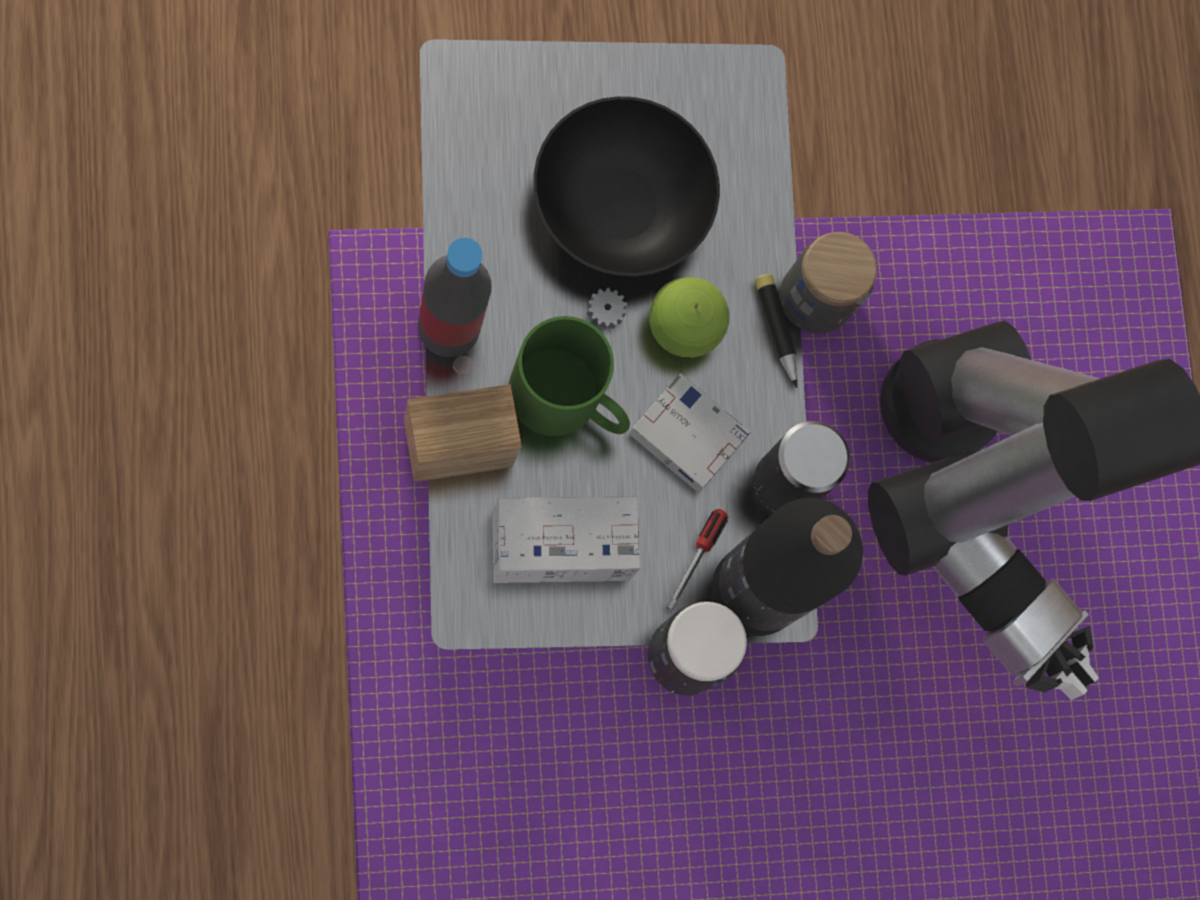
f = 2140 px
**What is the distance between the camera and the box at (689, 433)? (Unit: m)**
about 2.02 metres

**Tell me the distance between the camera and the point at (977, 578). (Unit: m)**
about 1.91 metres

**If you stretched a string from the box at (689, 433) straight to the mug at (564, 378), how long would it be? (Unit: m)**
about 0.13 metres

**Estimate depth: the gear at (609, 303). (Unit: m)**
about 2.05 metres

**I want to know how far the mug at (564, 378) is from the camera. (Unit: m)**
about 2.04 metres

